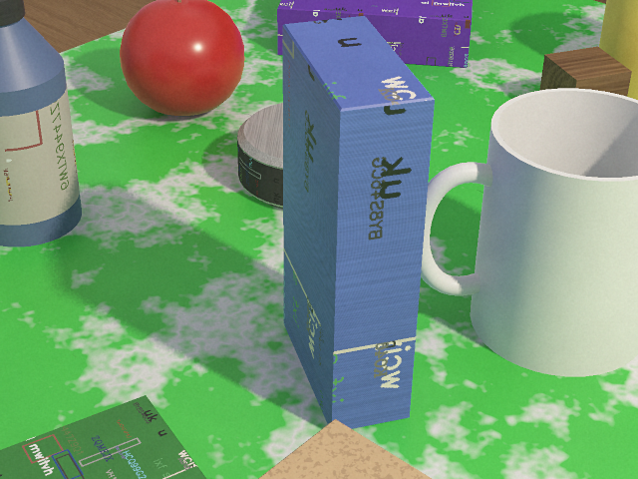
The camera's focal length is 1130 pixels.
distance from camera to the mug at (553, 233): 513 millimeters
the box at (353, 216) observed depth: 455 millimeters
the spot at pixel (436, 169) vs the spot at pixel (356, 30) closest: The spot at pixel (356, 30)
